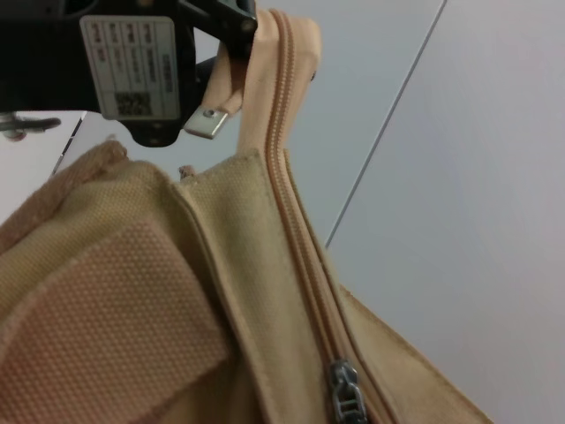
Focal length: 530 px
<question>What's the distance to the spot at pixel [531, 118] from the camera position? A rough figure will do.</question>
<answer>495 millimeters.</answer>
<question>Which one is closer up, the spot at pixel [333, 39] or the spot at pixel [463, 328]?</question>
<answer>The spot at pixel [463, 328].</answer>
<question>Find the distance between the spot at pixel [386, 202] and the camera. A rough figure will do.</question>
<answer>534 millimeters.</answer>
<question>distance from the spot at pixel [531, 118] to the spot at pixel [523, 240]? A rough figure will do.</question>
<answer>114 millimeters.</answer>
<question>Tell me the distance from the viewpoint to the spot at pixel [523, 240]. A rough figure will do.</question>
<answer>473 millimeters.</answer>
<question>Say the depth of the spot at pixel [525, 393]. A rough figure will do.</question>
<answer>441 millimeters.</answer>
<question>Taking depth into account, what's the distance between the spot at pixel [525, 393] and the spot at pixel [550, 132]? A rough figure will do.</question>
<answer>229 millimeters.</answer>
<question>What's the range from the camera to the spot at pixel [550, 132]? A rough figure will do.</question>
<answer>486 millimeters.</answer>
